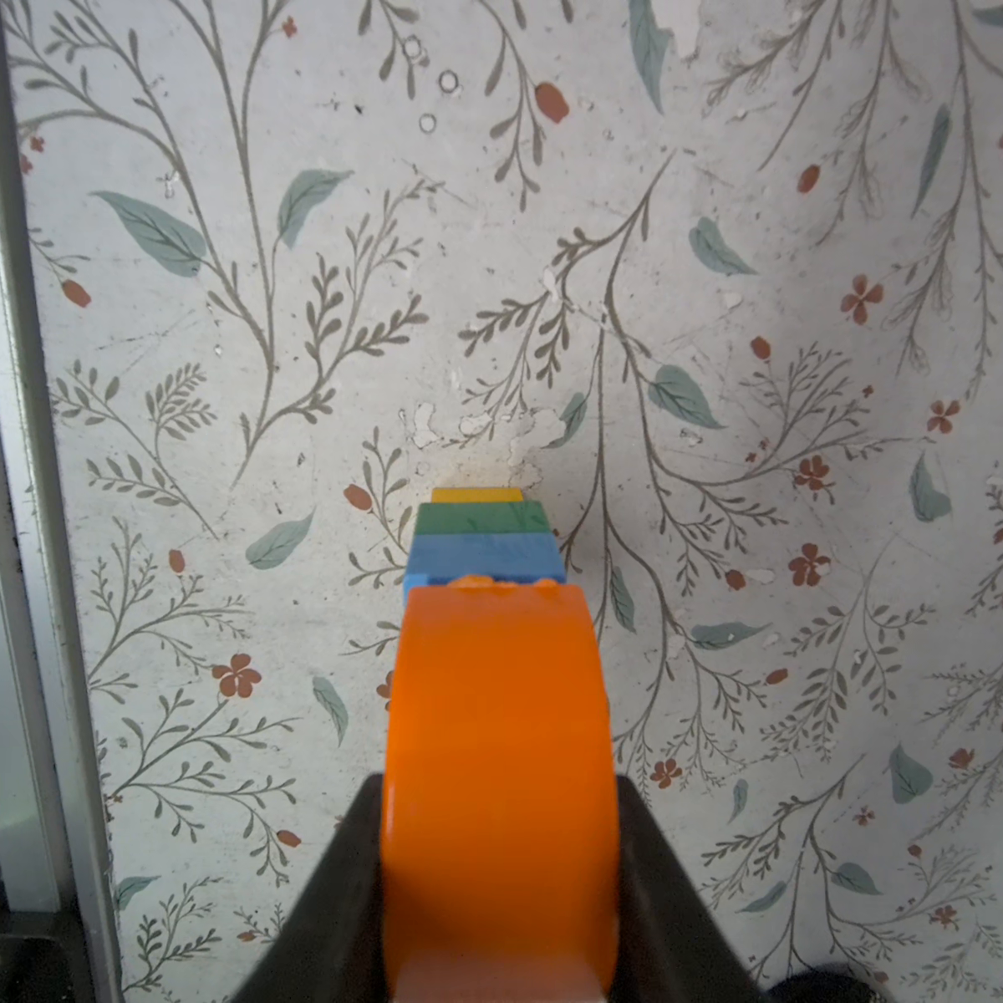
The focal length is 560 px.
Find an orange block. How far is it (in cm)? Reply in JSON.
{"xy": [501, 841], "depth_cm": 7.6}
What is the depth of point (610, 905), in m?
0.08
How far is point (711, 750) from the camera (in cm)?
24.7
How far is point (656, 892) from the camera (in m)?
0.07
